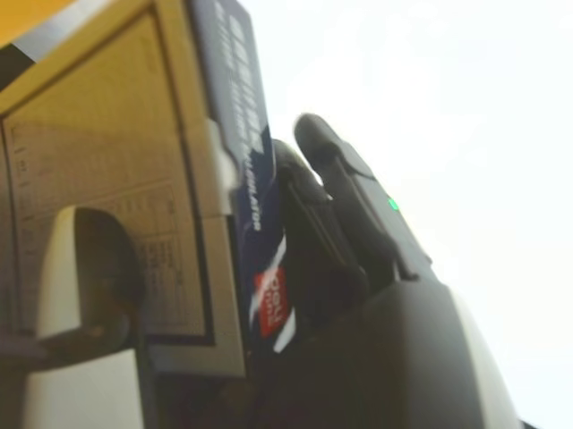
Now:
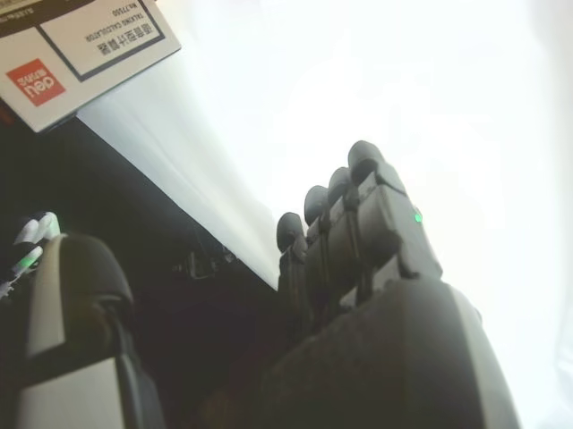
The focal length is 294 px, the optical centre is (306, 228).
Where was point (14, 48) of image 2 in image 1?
out of view
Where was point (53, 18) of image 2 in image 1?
out of view
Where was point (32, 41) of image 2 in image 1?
out of view
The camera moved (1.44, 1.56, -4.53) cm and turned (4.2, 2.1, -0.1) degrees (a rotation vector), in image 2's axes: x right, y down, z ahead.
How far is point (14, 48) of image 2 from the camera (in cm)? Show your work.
Same point in image 1: out of view, so can't triangulate
Estimated depth ~ 13.8 cm
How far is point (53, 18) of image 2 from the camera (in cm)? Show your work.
Same point in image 1: out of view, so can't triangulate
Estimated depth ~ 14.8 cm
